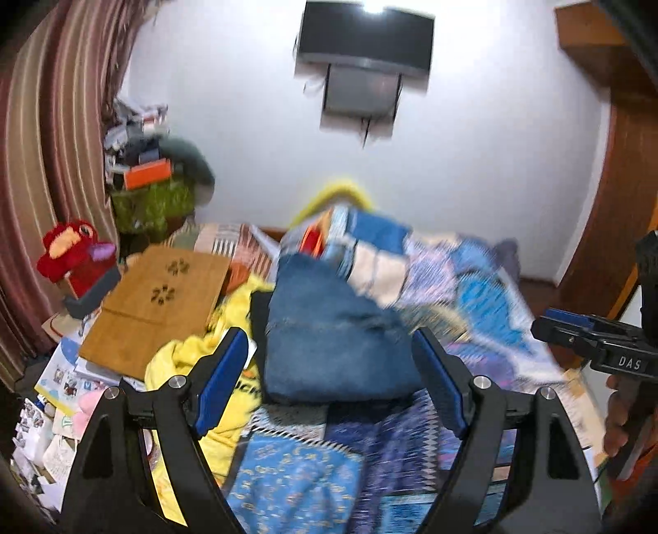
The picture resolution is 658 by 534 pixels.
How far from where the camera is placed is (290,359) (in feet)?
1.033

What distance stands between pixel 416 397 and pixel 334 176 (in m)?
1.313

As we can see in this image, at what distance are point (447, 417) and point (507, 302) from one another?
0.760 m

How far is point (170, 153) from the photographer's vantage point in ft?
3.519

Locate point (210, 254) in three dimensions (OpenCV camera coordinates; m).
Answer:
(-0.404, -0.037, 0.795)

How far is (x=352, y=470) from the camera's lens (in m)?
0.292

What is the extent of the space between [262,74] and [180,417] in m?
1.595

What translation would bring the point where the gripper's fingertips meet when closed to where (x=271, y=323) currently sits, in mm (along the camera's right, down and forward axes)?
(-84, 49, 223)

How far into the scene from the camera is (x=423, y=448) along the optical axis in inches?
11.19

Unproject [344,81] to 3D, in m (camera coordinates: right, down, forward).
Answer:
(0.077, -0.969, 1.070)

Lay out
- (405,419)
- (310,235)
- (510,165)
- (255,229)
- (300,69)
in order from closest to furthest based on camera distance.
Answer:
(405,419) < (310,235) < (255,229) < (300,69) < (510,165)

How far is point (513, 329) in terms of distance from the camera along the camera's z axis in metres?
0.574

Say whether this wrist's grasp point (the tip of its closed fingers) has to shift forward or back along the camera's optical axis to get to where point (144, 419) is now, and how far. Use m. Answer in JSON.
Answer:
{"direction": "back", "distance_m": 0.072}

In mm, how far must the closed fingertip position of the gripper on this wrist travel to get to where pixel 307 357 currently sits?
213

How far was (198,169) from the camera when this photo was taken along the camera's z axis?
1.307 m

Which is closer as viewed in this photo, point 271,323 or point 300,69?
point 271,323

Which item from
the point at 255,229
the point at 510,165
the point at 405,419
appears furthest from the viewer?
the point at 510,165

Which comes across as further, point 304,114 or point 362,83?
point 304,114

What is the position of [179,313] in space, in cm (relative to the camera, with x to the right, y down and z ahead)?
(-37.5, 12.0, 54.7)

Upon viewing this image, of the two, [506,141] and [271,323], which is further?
[506,141]

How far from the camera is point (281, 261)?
0.492 metres

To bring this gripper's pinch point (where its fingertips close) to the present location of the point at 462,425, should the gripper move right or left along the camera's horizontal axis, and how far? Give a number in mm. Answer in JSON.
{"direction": "right", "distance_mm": 45}

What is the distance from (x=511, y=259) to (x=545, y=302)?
2.114ft

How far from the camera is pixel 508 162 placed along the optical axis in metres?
1.247

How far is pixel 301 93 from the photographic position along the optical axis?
1.179 metres

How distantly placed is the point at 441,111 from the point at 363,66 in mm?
509

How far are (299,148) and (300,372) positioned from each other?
1346 millimetres
